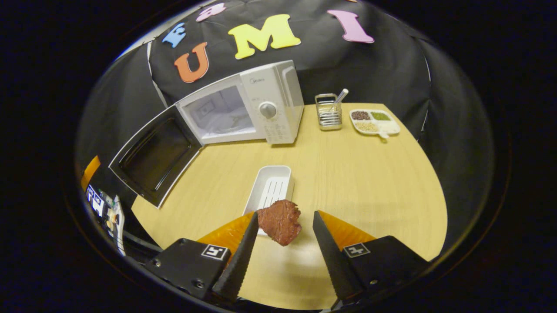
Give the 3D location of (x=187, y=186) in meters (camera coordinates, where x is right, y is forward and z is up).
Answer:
(-0.313, 0.386, -0.099)

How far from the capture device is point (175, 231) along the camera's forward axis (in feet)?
0.84

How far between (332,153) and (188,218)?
434mm

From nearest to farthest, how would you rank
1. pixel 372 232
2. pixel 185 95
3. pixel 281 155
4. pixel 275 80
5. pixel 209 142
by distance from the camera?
pixel 372 232 → pixel 275 80 → pixel 281 155 → pixel 209 142 → pixel 185 95

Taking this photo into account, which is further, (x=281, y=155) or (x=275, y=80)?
(x=281, y=155)

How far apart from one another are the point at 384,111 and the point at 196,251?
629mm

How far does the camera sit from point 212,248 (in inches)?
2.54

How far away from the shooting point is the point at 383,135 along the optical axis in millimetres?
309

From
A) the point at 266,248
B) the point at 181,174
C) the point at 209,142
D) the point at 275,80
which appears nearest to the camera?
the point at 266,248

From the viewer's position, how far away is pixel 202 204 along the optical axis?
0.31 metres

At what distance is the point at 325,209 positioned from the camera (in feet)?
0.75

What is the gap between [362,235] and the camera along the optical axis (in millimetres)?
82

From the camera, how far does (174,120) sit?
38.0cm

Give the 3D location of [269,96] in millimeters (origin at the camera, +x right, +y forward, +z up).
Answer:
(-23, 279, 163)

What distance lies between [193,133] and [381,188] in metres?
0.62

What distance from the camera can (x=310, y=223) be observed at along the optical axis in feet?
0.71

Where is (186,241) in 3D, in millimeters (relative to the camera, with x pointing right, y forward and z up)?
(-66, 64, -66)

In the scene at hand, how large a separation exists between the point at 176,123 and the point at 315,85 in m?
0.65

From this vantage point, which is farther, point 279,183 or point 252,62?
point 252,62

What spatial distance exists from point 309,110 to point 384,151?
1.187ft

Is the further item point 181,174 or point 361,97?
point 361,97

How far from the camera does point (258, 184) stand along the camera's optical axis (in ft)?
0.91

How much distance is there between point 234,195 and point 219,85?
0.33 m
